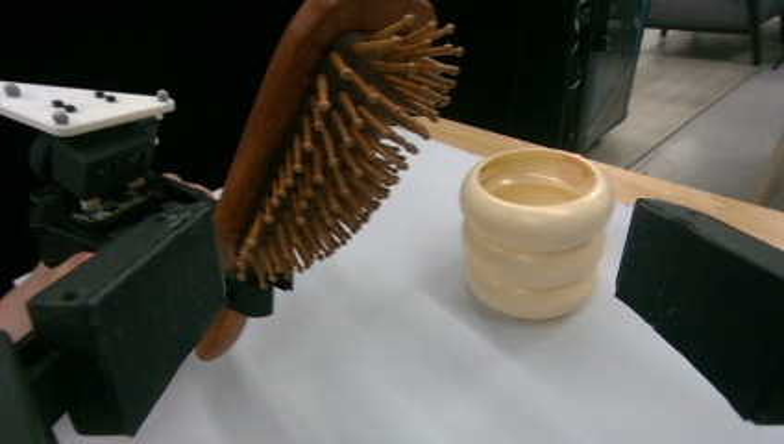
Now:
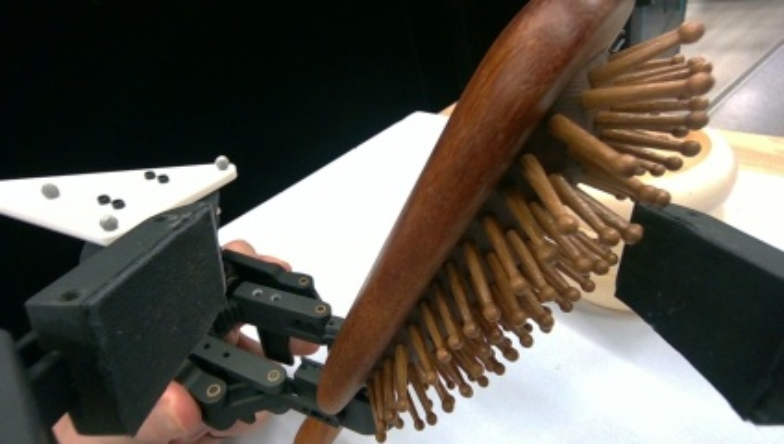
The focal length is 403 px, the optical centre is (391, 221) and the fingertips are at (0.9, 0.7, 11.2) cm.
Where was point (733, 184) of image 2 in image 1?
[609, 214]
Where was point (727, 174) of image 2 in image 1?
[606, 204]
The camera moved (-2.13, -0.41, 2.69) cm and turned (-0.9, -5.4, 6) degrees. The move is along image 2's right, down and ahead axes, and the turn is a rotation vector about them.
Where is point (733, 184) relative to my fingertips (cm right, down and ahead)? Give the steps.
Same point in image 1: (609, 214)
Lens distortion: small
With the camera's turn undone = (609, 214) rotated by (0.9, 5.4, -6) degrees = (659, 181)
Parallax in x = 659 - 733 = -74 px
Pixels from centre = 659 - 391 = 268 px
Depth = (focal length * move right - pixels from centre * move ahead) / parallax = (403 * (-2.13) - 268 * 2.69) / (-74) = (-858.39 - 720.92) / (-74) = -1579.31 / (-74) = 21.3 cm
Right of the camera = (x - centre x) * depth / focal length = (733 - 391) * 21.3 / 403 = 18.1 cm
Down from the camera = (y - centre y) * depth / focal length = (184 - 221) * 21.3 / 403 = -2.0 cm
From the fingertips = (right, down, depth) - fingertips = (18.1, -2.0, 21.3) - (0.9, 0.7, 11.2) = (17.2, -2.7, 10.1) cm
Would closing now pinch that exact spot? no
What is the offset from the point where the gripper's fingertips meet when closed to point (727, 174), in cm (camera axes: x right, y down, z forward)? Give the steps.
Same point in image 1: (606, 204)
Lens distortion: small
With the camera's turn undone = (606, 204) rotated by (0.9, 5.4, -6) degrees = (654, 171)
Parallax in x = 654 - 727 = -73 px
Pixels from centre = 654 - 391 = 263 px
Depth = (focal length * move right - pixels from centre * move ahead) / parallax = (403 * (-2.13) - 263 * 2.69) / (-73) = (-858.39 - 707.47) / (-73) = -1565.86 / (-73) = 21.5 cm
Right of the camera ~ 18.1 cm
Down from the camera ~ -2.5 cm
From the fingertips = (right, down, depth) - fingertips = (18.1, -2.5, 21.5) - (0.9, 0.7, 11.2) = (17.2, -3.2, 10.3) cm
Would closing now pinch that exact spot? no
